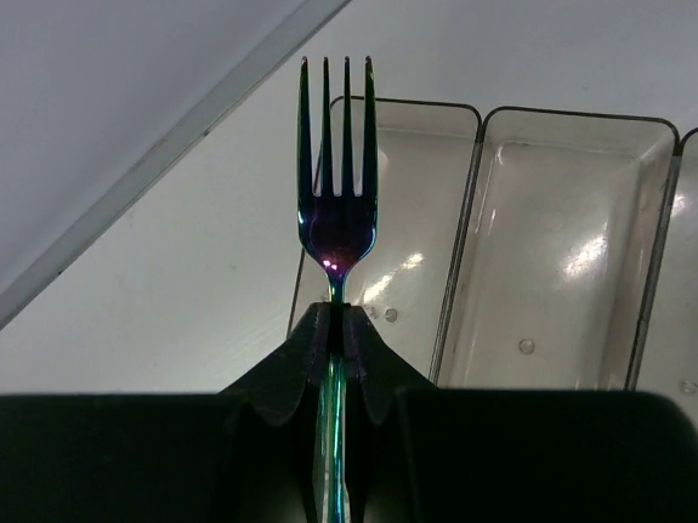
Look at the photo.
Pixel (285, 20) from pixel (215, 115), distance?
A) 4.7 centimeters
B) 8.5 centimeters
B
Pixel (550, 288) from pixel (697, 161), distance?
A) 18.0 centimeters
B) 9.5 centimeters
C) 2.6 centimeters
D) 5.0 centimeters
B
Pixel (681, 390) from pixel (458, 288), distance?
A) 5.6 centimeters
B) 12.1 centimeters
B
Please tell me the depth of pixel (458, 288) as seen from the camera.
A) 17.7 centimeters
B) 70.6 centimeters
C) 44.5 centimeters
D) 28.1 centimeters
D
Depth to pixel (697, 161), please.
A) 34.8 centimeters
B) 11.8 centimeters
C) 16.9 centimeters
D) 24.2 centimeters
D
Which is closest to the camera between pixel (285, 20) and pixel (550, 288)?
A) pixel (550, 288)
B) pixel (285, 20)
A
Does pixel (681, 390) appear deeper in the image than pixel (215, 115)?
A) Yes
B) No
B
